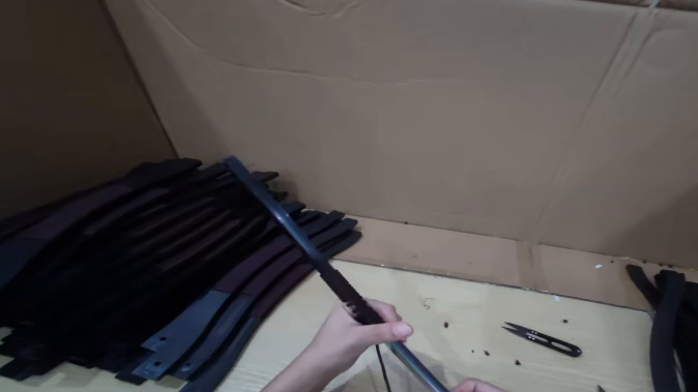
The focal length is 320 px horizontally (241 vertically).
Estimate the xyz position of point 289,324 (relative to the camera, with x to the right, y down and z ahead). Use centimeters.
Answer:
(-8.0, 21.7, 40.7)

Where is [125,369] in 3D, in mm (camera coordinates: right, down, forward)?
(-225, 232, 342)

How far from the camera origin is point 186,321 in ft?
1.271

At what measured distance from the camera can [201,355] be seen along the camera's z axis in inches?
13.60

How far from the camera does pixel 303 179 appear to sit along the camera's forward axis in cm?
67.4

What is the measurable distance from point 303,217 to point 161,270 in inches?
9.49

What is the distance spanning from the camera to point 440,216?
60.5 centimetres

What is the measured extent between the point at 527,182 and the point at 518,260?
179 mm

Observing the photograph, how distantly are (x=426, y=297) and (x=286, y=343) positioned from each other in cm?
19.8

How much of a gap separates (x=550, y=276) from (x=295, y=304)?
0.409 metres

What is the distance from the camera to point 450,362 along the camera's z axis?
0.317 m

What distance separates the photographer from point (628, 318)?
1.180ft

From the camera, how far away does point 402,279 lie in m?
0.478

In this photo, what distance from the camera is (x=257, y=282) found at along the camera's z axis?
1.456ft

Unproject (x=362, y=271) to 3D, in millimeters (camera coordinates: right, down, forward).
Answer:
(18, 154, 500)

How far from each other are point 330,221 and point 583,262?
1.568 ft

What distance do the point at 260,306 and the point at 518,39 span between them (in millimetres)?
569

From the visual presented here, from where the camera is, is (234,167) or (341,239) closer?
(234,167)

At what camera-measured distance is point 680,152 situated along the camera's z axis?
1.335 ft
